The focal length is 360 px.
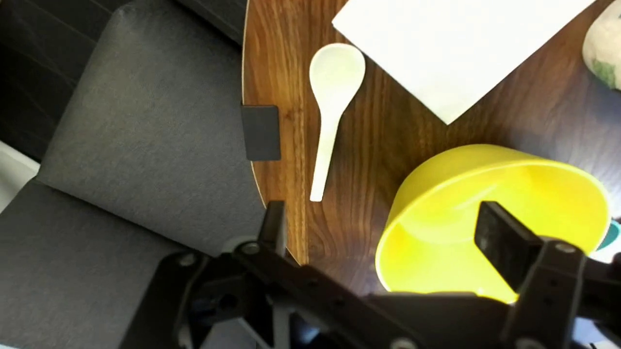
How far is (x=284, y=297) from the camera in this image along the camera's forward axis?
90mm

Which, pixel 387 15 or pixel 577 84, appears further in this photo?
pixel 577 84

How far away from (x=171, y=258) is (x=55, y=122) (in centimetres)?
174.8

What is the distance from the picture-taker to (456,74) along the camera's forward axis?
257 millimetres

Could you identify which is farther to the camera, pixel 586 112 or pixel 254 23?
pixel 586 112

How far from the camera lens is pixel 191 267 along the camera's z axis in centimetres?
10.4

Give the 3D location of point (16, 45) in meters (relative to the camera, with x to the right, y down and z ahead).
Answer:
(-1.074, -0.475, 1.292)

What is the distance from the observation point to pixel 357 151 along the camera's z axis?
0.973ft

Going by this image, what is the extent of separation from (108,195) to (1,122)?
0.76m

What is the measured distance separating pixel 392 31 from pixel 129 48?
0.88 metres

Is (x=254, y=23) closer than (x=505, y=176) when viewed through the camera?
Yes

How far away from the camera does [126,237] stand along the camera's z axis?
1218 millimetres

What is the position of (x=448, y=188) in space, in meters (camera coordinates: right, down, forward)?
(0.123, 0.012, 0.323)

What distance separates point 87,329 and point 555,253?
4.297 ft

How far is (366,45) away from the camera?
0.792 ft

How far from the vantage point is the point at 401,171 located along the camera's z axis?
31.2 cm

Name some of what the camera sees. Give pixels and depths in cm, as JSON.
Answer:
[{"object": "cup", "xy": [604, 51], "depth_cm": 22.8}, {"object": "pale spoon", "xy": [332, 110], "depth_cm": 26.2}]

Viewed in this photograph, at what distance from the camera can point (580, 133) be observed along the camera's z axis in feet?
0.97
